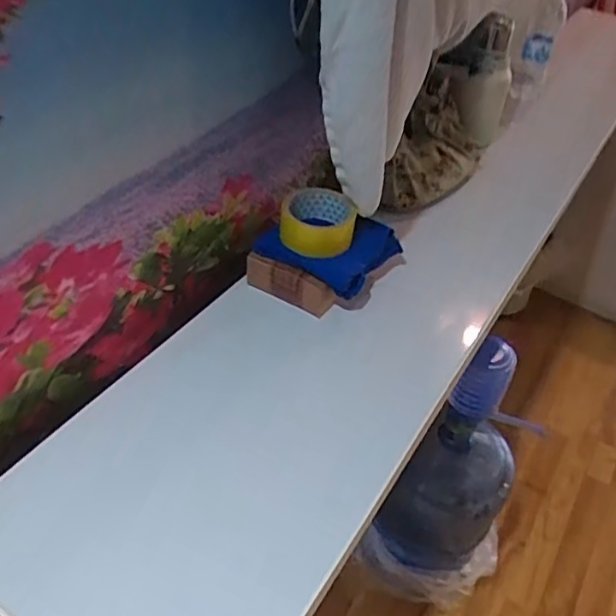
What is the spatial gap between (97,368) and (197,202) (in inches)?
9.08

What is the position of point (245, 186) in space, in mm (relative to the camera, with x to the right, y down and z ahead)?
(-85, -166, 831)

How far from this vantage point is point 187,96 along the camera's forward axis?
0.86 meters

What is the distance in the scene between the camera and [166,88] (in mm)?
872

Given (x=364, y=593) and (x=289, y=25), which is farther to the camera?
(x=364, y=593)

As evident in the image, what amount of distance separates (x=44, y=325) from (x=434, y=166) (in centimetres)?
71.8

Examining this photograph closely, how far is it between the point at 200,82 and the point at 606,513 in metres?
1.30

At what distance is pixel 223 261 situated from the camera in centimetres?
83.7

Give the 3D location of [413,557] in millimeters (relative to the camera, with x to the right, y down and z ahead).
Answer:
(203, 480, 1173)

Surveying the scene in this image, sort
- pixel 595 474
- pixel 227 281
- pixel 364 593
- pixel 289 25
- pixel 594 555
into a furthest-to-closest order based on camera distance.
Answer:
pixel 595 474
pixel 594 555
pixel 364 593
pixel 227 281
pixel 289 25

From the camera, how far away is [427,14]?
2.066 feet

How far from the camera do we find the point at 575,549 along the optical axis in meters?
1.35

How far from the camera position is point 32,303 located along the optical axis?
57.3cm

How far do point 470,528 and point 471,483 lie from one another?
0.297 feet

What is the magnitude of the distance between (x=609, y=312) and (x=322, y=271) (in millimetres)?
1830

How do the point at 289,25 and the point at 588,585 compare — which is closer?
the point at 289,25

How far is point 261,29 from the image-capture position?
72.0 cm

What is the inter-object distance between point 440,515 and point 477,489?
0.260ft

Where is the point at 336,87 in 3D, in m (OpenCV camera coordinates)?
(0.035, -0.266, 0.737)

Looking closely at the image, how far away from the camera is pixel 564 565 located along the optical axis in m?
1.32

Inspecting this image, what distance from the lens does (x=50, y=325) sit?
1.974 ft

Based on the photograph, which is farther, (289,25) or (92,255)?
(289,25)

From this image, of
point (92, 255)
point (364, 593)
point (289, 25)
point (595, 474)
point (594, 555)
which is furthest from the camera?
point (595, 474)
